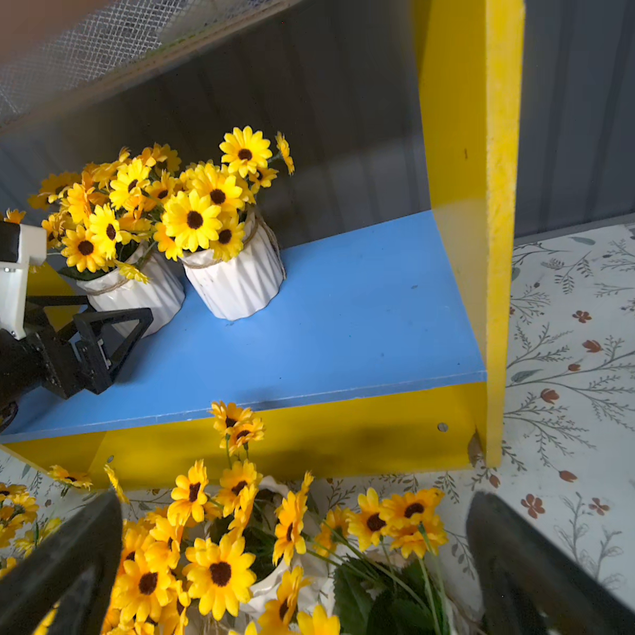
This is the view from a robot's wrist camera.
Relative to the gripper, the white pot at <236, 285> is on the left.
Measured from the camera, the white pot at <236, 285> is three hundred forty-one millimetres away.
